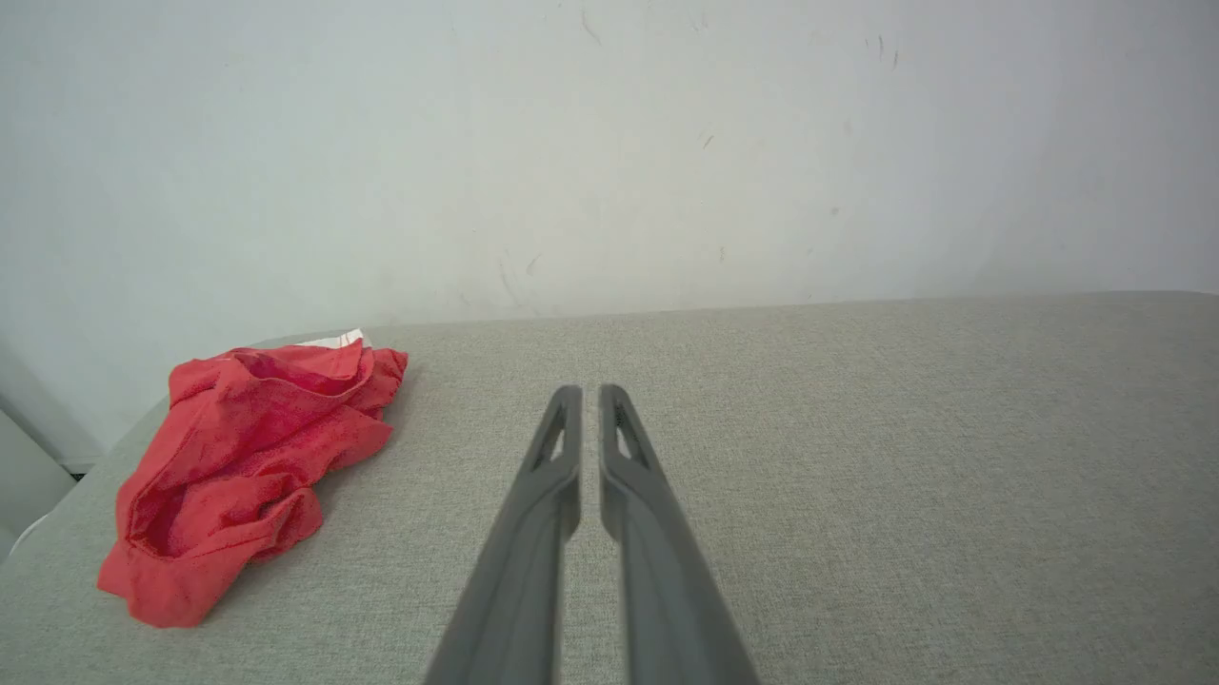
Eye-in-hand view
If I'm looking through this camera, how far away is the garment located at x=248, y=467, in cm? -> 24.5
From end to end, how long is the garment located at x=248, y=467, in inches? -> 7.0
